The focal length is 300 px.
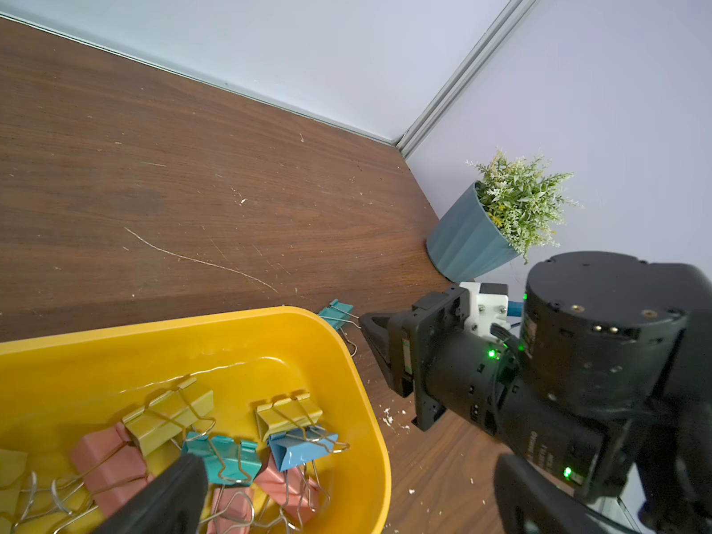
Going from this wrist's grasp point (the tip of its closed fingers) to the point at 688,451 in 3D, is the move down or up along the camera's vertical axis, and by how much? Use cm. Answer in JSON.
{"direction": "down", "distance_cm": 1.9}

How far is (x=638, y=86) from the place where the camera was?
0.492 meters

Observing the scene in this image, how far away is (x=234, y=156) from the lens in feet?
1.277

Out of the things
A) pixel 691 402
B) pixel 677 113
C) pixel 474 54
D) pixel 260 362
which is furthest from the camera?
pixel 474 54

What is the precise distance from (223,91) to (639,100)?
0.626 m

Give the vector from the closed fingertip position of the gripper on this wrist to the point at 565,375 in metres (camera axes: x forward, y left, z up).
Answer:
(0.043, -0.097, 0.011)

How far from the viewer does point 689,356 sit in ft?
0.393

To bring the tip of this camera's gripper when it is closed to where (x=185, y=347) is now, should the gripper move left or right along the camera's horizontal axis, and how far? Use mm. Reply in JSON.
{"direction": "left", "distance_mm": 118}

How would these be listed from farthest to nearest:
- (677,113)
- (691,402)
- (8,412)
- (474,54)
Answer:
(474,54) → (677,113) → (8,412) → (691,402)

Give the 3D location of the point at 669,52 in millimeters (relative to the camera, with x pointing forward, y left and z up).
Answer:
(470, -450, 288)

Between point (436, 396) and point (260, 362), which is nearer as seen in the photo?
point (436, 396)

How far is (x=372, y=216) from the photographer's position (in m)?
0.512

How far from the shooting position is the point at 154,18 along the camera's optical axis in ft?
1.194

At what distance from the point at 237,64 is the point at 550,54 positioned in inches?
20.79

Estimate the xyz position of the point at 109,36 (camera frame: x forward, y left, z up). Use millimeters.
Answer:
(358, 289, 251)

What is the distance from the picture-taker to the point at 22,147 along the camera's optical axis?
0.245 meters

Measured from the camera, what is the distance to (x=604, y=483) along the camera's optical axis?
151 mm

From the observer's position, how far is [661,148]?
1.567 ft

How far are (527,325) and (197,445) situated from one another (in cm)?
21.5

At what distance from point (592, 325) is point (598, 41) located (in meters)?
0.611

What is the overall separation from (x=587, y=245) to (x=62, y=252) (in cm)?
69.7

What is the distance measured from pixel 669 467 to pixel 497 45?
2.246ft

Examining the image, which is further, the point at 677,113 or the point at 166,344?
the point at 677,113

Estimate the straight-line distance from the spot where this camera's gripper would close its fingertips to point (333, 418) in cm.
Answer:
17.3

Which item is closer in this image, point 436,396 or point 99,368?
point 99,368

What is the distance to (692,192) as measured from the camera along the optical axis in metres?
0.459

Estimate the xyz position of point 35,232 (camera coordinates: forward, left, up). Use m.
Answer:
(0.218, 0.242, 0.024)
